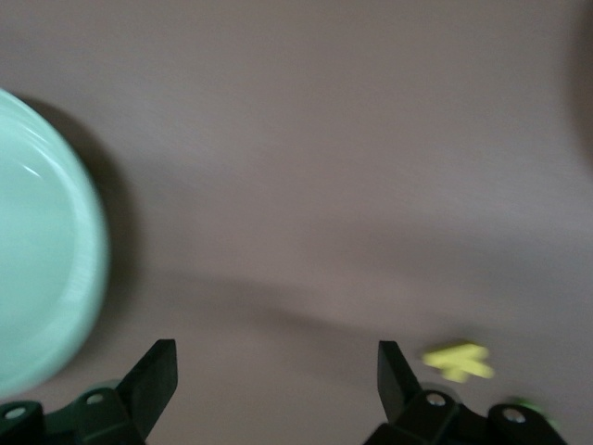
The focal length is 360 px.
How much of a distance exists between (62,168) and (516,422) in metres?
0.259

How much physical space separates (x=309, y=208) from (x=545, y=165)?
14.7cm

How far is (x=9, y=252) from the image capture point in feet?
0.777

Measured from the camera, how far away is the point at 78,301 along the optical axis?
23.1 cm

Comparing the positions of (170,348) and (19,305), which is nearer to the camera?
(170,348)

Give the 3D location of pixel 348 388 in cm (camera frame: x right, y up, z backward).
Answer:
(3.3, -10.8, -23.8)

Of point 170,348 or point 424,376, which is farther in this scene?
point 424,376

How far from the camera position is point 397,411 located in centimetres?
11.8

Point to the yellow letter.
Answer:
[458,361]

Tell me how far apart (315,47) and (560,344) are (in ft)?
0.794

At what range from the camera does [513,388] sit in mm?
232

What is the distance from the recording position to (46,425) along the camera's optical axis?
10.1cm

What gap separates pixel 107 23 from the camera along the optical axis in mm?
223

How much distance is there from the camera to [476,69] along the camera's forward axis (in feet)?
0.703

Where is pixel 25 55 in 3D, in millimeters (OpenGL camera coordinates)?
(-175, 109, -228)

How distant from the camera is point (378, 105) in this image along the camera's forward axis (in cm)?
21.9

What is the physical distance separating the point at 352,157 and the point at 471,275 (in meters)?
0.106

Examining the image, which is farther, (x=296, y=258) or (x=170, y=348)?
(x=296, y=258)
